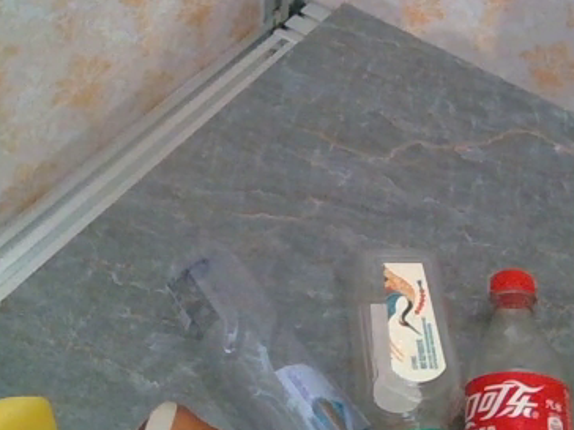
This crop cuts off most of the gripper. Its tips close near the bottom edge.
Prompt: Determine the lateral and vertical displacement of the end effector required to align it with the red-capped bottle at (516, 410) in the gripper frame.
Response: Right by 0.088 m, down by 0.190 m

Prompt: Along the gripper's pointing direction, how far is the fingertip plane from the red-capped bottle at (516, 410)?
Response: 0.186 m

